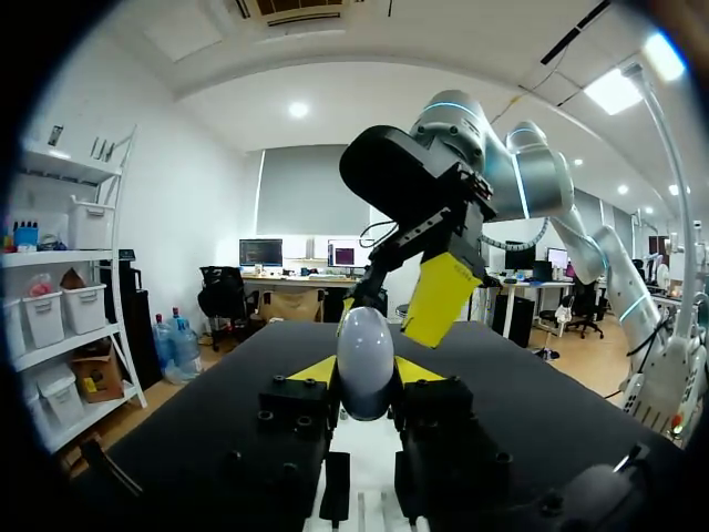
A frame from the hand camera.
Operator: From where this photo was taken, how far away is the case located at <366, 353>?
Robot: 9 centimeters.
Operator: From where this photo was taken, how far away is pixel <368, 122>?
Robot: 225 centimeters.
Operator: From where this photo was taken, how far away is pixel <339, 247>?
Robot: 280 centimeters.
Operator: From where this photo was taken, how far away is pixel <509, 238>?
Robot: 280 centimeters.
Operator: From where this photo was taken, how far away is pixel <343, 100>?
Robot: 182 centimeters.
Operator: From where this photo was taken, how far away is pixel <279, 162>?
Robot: 285 centimeters.
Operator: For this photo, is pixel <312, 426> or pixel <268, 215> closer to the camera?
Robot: Pixel <312, 426>.
